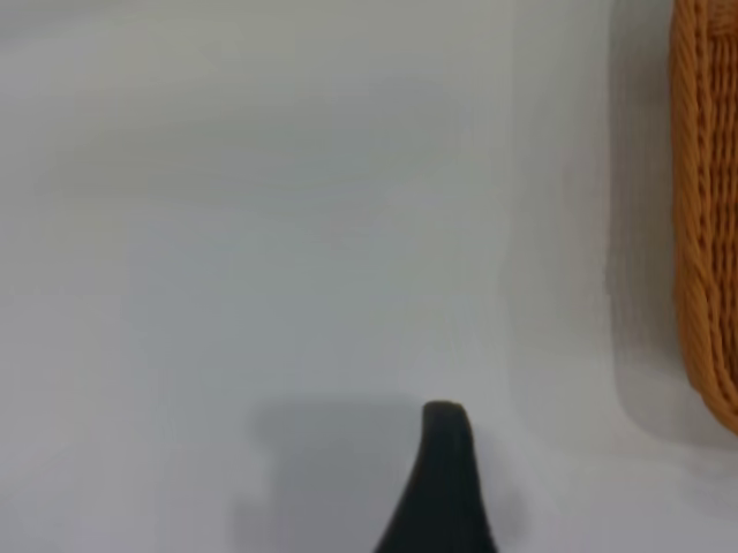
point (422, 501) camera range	9.2 centimeters
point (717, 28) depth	42.1 centimeters
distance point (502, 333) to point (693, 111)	16.2 centimeters
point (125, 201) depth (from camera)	45.5 centimeters
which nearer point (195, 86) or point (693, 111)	point (693, 111)
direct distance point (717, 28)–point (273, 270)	30.2 centimeters
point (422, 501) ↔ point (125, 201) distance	40.8 centimeters
